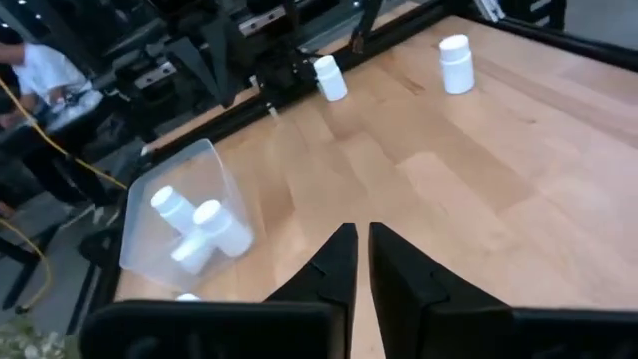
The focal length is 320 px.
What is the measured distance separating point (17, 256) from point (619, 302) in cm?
334.6

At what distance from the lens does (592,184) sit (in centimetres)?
28.8

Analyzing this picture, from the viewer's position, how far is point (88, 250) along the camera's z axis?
0.538 m

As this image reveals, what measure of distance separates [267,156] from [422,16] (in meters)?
0.418

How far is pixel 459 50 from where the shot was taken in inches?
16.49

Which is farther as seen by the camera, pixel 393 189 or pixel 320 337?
pixel 393 189

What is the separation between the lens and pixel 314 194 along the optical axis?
0.434 metres

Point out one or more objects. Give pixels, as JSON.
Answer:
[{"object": "clear plastic basket", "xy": [184, 215]}]

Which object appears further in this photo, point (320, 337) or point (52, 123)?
point (52, 123)

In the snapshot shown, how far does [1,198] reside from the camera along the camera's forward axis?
277.5 centimetres

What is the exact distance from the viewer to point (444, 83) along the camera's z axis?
1.608 feet

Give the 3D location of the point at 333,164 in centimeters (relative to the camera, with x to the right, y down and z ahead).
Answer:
(2.1, -2.1, 46.3)

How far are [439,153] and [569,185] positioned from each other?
0.445 ft

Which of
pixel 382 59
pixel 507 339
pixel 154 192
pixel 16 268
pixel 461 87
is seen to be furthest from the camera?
pixel 16 268

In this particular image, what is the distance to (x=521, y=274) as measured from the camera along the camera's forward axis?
26.1 centimetres

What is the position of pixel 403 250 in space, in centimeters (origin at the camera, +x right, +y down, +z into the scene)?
(2.2, 1.8, 8.2)

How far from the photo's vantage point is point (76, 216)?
2.649 meters

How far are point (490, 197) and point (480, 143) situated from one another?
0.272ft
